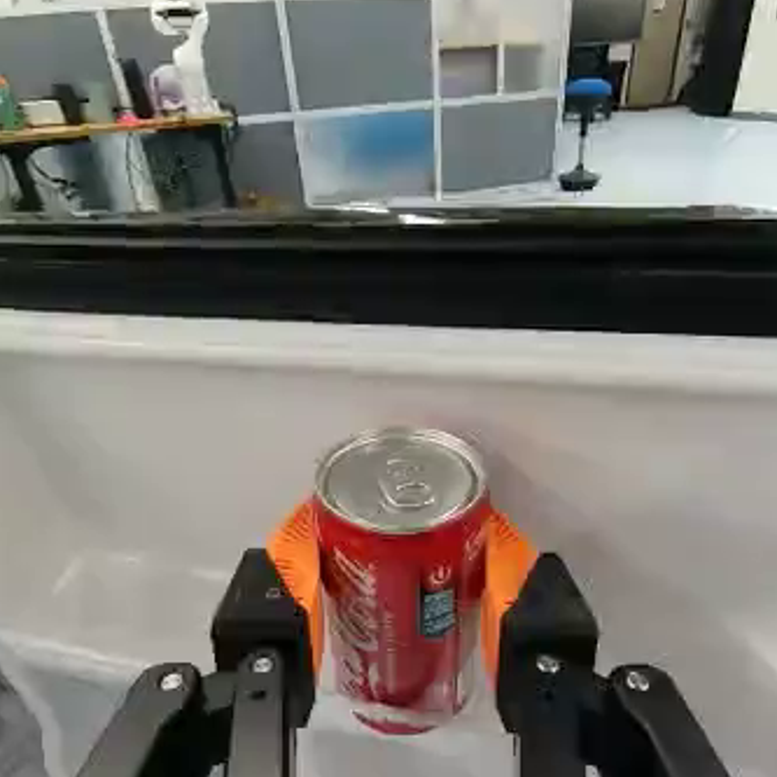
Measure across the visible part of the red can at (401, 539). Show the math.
Real size ~ 10.9 cm
Opposite edges: (401, 428), (401, 731)
Size in the image = 731 - 428 = 303 px
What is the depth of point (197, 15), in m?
2.159
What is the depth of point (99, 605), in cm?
25.8
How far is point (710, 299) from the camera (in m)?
0.150
